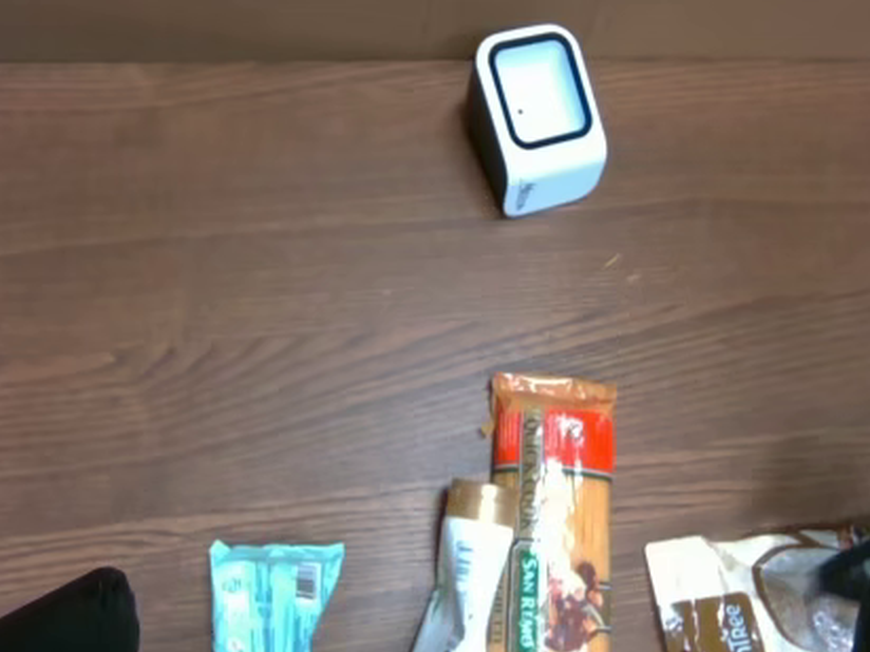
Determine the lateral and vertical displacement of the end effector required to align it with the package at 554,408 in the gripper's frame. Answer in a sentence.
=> The sideways and vertical offset from the gripper's axis to the package at 554,408 is 5 centimetres to the right and 18 centimetres down.
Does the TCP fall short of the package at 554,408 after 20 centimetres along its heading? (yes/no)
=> Yes.
